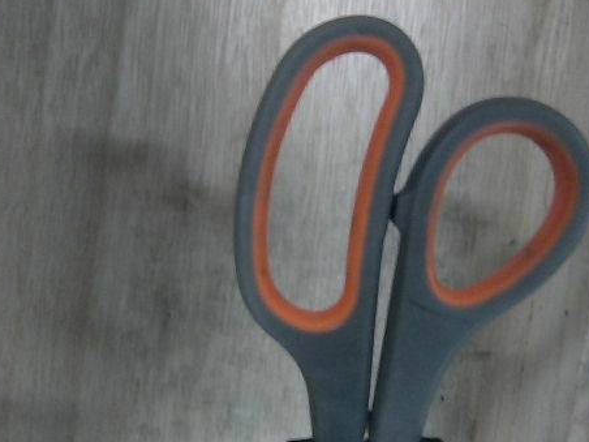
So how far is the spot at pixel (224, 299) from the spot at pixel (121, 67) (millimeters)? 84
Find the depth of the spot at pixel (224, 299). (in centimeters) 21.0
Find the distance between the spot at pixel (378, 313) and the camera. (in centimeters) 21.2
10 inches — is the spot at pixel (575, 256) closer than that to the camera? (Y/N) Y
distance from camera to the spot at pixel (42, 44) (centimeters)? 20.2
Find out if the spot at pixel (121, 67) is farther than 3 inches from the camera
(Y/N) Y
